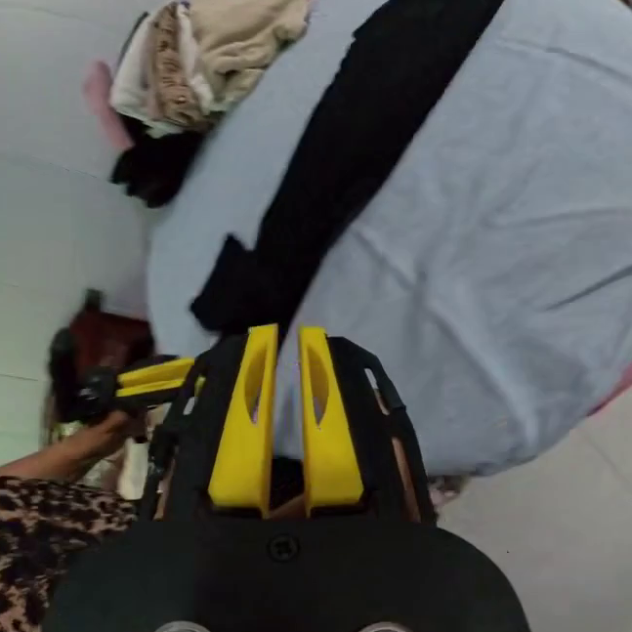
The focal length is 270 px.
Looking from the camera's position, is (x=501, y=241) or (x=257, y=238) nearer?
(x=501, y=241)

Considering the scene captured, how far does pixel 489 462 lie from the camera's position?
6.22 inches

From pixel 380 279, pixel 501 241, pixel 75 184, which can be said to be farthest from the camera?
pixel 75 184

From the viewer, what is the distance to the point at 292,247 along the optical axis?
0.324 m

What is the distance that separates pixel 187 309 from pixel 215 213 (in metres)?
0.200

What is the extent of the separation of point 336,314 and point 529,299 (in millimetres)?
162

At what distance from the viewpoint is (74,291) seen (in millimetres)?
1038

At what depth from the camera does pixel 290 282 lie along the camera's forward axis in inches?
12.56

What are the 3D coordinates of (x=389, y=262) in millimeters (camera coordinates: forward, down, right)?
(223, -45, 62)

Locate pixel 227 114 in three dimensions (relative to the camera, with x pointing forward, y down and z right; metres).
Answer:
(0.632, -0.579, -0.234)

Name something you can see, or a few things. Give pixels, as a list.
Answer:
- pants [376,119]

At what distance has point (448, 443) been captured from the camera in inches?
6.80

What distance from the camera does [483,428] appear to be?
6.24 inches

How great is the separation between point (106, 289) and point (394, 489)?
5.072ft

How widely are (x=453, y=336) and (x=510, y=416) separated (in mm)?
67

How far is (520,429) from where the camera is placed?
0.142m

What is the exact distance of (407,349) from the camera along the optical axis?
19.5 centimetres

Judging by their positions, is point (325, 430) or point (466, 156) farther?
point (466, 156)
